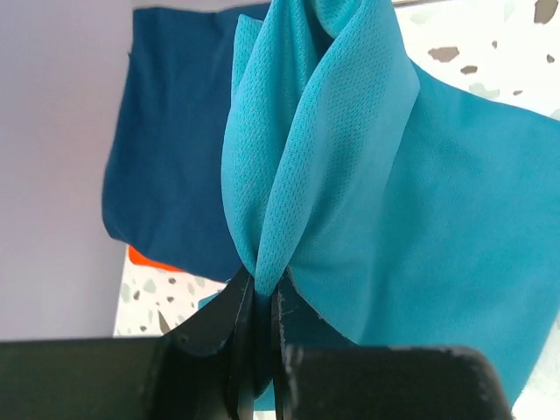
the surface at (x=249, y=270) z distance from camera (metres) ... 0.111
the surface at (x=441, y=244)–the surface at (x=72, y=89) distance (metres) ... 0.400
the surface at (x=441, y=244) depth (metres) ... 0.224
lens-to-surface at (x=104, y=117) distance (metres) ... 0.406
